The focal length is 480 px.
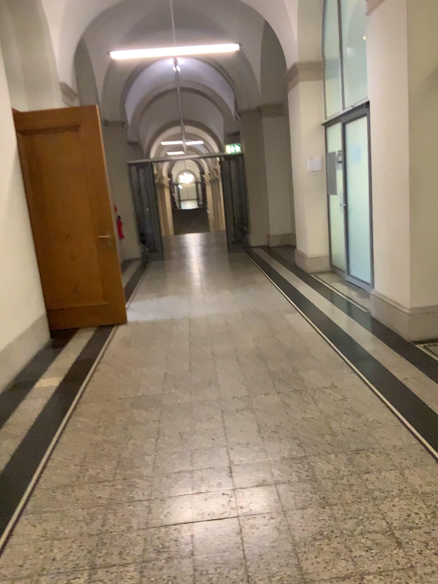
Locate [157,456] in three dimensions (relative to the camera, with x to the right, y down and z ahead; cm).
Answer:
(-34, 91, 266)

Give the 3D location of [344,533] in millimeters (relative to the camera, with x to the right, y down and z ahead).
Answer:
(503, 983, 1958)

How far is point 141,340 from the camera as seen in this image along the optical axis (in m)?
4.78

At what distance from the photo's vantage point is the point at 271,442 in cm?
269

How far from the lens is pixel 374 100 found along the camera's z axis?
426 cm

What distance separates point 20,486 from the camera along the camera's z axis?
2492mm

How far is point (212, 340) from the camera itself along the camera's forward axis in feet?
15.1

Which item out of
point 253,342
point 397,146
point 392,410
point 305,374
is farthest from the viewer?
point 253,342

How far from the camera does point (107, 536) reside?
207 centimetres

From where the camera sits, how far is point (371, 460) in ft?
8.00

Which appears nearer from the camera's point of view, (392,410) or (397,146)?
(392,410)

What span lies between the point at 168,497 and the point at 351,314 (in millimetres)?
3140

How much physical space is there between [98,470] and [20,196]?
124 inches

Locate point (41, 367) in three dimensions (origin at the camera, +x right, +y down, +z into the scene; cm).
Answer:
(-156, 67, 424)

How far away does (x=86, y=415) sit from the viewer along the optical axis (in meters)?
3.24

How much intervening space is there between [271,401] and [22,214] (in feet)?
10.1

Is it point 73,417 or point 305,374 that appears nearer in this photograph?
point 73,417

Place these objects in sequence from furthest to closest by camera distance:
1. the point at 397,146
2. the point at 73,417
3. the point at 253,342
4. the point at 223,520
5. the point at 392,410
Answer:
the point at 253,342
the point at 397,146
the point at 73,417
the point at 392,410
the point at 223,520

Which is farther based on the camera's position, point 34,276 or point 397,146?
point 34,276

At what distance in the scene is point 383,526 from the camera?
1.98m

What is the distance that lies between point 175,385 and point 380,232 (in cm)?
229

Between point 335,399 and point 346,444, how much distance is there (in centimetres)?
56

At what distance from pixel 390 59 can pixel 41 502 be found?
4.00m
